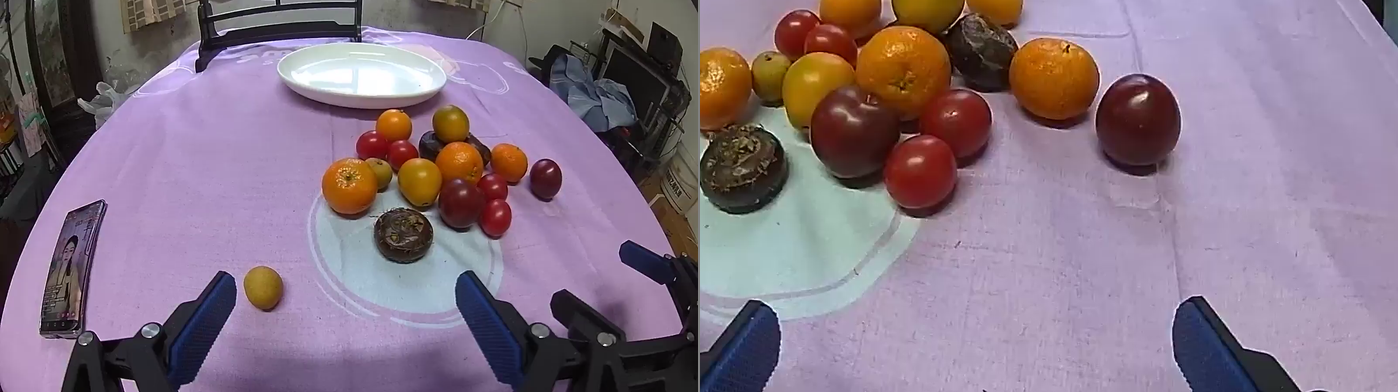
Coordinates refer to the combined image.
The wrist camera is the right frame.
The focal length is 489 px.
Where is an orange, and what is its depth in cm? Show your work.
Position in the image: (1053, 78)
Edges: (1041, 120), (1065, 41)
Apparent span = √((1065 - 1041)² + (120 - 41)²) = 83 px
Physical span ≈ 4.1 cm
Distance from the camera = focal length · physical span / apparent span = 489 · 4.1 / 83 = 24.2 cm
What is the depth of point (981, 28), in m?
0.247
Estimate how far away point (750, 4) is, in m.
0.322
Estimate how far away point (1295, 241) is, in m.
0.187
